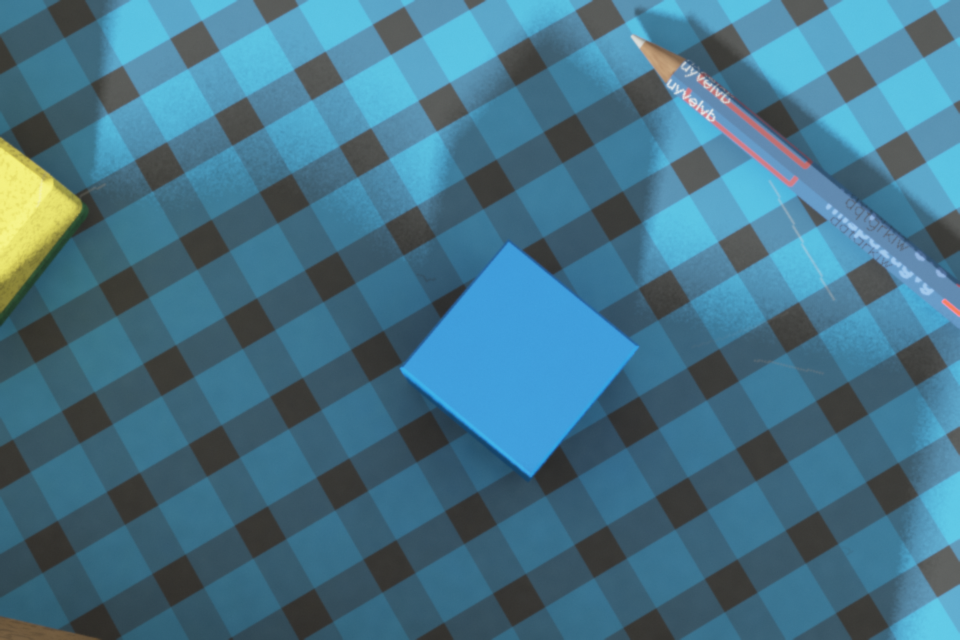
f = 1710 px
- What distance separates the cube at x=518, y=360 from the camera? Tell me briefly.
- 399 mm.
- Straight-line distance, the surface at x=698, y=86 to the cube at x=518, y=360? Tell me briefly.
- Just about 93 mm.
- how far apart the surface at x=13, y=171 and the surface at x=627, y=330
Tell me briefly.
- 157 mm
- Depth reading at the surface at x=739, y=106? Tell me briefly.
- Approximately 438 mm.
- Along the viewing direction, how far away is the surface at x=698, y=86? Tell me briefly.
- 439 mm.
- I want to know how far the surface at x=627, y=330 is from the camera. Tell me briefly.
- The surface at x=627, y=330 sits about 440 mm away.
- The surface at x=463, y=385: less than 200 mm from camera? Reply YES or NO.
- NO.
